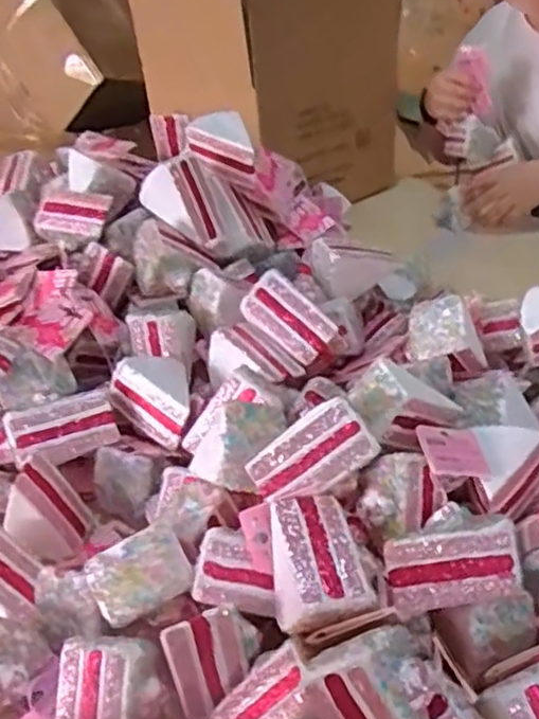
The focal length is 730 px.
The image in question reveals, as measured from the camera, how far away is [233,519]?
0.57m

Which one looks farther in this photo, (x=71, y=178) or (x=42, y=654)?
(x=71, y=178)

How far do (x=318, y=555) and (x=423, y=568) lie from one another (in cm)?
7.4

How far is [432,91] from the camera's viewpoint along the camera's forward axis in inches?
56.01

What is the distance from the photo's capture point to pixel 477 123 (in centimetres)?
132.2

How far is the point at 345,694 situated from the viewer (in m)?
0.42

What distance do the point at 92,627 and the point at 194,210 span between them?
0.50 m

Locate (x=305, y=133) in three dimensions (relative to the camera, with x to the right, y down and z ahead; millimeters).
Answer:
(63, -371, 1242)

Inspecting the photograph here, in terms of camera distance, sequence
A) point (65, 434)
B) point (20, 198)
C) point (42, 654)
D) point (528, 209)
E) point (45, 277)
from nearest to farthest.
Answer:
point (42, 654) → point (65, 434) → point (45, 277) → point (20, 198) → point (528, 209)

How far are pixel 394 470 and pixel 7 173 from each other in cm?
75.1

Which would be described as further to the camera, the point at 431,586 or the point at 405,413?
the point at 405,413

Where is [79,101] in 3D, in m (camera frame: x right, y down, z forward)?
(-0.540, -0.741, 2.240)

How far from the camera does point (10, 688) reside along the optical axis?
1.710 ft

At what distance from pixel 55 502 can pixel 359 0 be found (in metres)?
1.04

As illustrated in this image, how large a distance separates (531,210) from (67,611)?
1.00 metres

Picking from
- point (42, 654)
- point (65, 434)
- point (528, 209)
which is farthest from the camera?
point (528, 209)

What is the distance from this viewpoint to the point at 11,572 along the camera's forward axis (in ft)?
1.98

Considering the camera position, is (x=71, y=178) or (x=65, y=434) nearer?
(x=65, y=434)

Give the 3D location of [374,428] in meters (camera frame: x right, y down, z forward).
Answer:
(0.084, 0.055, 0.571)

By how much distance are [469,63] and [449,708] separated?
122.9 cm

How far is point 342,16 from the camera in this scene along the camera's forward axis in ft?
4.24

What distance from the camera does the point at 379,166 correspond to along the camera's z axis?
147.7 centimetres

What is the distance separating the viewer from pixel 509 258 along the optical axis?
1156 mm
